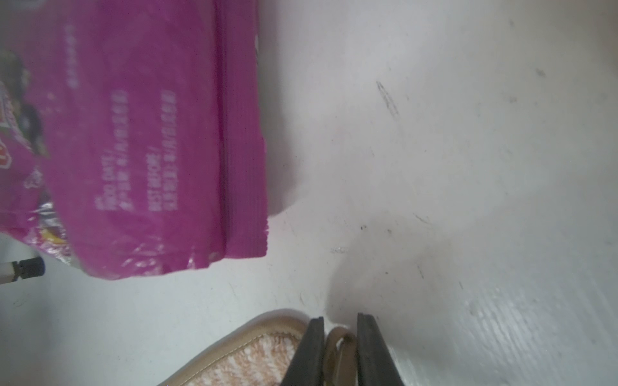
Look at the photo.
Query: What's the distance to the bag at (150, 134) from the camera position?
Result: 6.5 cm
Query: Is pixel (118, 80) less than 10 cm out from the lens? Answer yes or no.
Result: yes
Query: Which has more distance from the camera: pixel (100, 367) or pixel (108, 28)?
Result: pixel (100, 367)
